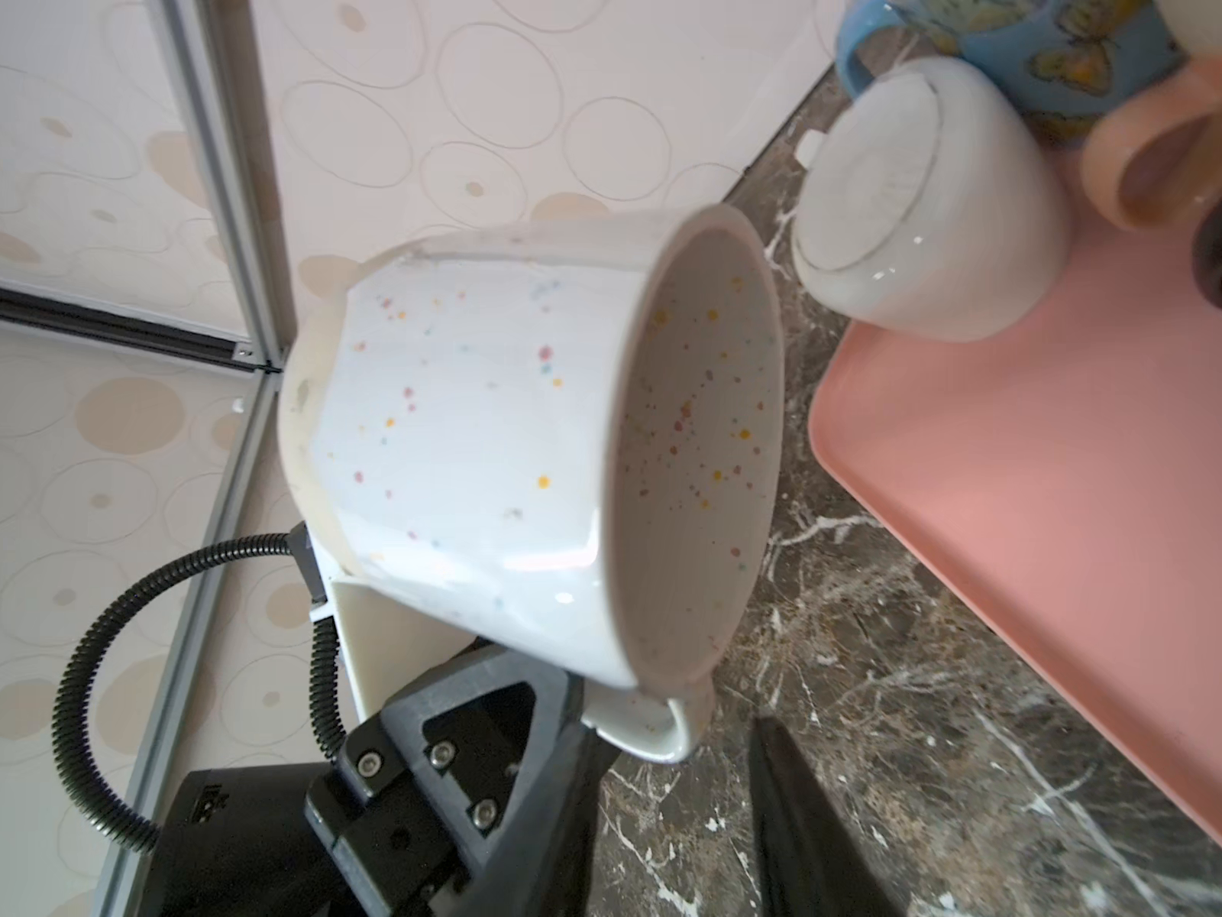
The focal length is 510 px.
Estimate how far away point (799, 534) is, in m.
0.333
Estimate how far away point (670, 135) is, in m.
0.482
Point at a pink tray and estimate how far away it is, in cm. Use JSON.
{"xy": [1136, 469], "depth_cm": 18.7}
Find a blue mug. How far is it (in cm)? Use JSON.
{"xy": [1069, 55], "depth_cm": 17.7}
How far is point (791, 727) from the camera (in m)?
0.312
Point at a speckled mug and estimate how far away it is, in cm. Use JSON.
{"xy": [530, 415], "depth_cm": 7.5}
